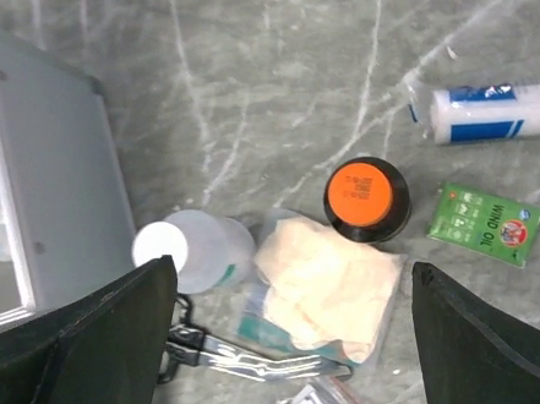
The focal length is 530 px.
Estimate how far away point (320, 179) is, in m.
0.35
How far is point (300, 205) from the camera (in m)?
0.35
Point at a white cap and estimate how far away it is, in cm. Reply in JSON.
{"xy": [161, 239], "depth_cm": 25.8}
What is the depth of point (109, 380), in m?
0.10
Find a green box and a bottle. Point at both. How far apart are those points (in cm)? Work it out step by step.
Green box: at (481, 220), depth ≈ 30.6 cm
Bottle: at (207, 244), depth ≈ 27.4 cm
Difference across the image ≈ 15.2 cm
Depth difference = 30.6 - 27.4 = 3.2 cm
Straight-line distance = sqrt(difference across the image^2 + depth difference^2) = sqrt(15.2^2 + 3.2^2) = 15.5 cm
